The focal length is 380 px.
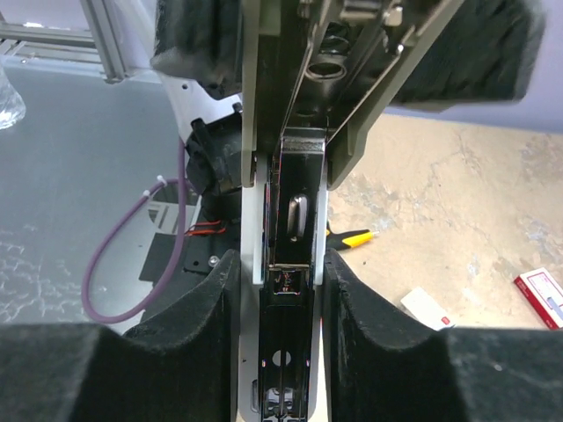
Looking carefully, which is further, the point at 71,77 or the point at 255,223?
the point at 71,77

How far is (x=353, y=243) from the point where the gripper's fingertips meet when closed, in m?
0.334

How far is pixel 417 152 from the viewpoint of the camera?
0.593 meters

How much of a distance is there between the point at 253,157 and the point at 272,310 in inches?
1.95

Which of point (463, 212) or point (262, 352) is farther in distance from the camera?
point (463, 212)

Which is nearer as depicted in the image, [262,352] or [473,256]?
[262,352]

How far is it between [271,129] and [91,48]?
77.3cm

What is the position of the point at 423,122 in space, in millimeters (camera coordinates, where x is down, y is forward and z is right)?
(-148, 638, 239)

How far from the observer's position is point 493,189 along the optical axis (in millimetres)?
549

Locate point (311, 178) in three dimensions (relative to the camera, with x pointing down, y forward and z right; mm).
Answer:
(-10, 116, 9)

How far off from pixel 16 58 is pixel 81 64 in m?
0.128

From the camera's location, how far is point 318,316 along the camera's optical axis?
0.420 ft

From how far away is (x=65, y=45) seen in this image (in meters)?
0.741

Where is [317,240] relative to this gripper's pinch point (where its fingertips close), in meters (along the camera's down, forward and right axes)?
(-0.008, -0.026, 0.011)

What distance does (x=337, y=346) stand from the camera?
0.292 ft

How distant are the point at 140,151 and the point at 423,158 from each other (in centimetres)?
42.5

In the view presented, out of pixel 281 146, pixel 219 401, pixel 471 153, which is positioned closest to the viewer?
pixel 219 401

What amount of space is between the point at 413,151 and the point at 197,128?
0.361 m

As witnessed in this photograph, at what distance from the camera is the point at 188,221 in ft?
1.594

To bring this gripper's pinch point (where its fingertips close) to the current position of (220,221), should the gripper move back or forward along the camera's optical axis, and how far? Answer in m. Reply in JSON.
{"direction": "forward", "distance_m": 0.329}

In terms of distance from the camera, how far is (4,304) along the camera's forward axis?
16.30 inches

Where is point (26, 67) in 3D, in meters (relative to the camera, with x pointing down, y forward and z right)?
(-0.259, 0.690, -0.458)

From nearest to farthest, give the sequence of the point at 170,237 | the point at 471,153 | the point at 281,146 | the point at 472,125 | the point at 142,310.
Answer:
the point at 281,146 < the point at 142,310 < the point at 170,237 < the point at 471,153 < the point at 472,125

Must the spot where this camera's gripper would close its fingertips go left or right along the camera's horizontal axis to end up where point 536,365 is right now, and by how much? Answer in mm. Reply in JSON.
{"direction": "right", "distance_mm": 21}

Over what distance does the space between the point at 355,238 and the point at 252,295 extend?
1.190ft

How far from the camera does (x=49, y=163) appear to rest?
0.545 m

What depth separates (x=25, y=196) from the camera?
0.507m
